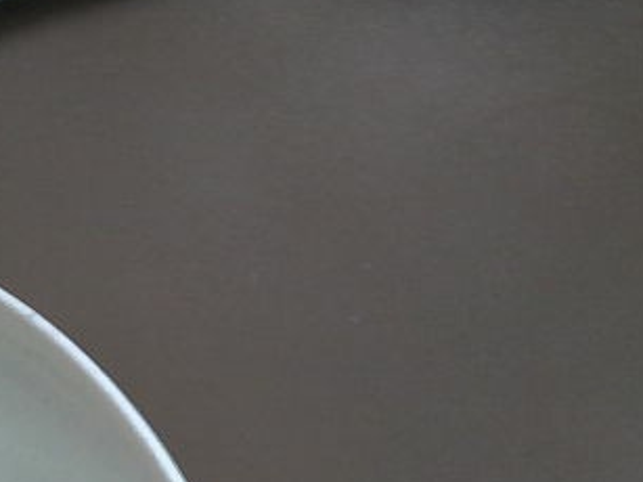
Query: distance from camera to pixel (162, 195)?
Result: around 22.6 centimetres
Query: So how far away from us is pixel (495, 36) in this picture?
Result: around 23.0 centimetres
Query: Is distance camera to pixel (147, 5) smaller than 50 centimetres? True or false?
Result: true
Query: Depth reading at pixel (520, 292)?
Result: around 21.8 centimetres
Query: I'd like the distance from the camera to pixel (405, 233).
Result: around 22.2 centimetres
